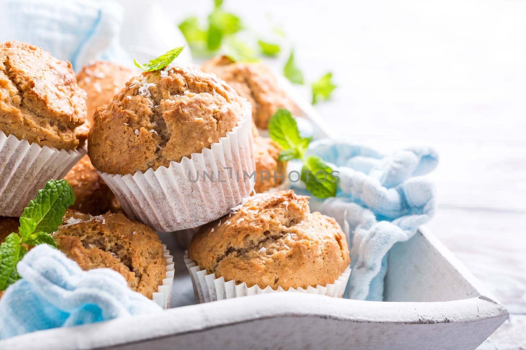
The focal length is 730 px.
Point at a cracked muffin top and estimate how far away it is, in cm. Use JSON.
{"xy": [272, 244], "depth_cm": 30.8}
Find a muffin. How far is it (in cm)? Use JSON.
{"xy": [175, 148], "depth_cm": 30.2}
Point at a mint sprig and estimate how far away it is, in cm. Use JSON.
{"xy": [298, 150], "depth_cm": 38.5}
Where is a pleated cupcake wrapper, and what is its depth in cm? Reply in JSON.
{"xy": [232, 289], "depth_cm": 30.5}
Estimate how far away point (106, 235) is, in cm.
29.7
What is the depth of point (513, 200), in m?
0.457
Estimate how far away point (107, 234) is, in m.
0.297
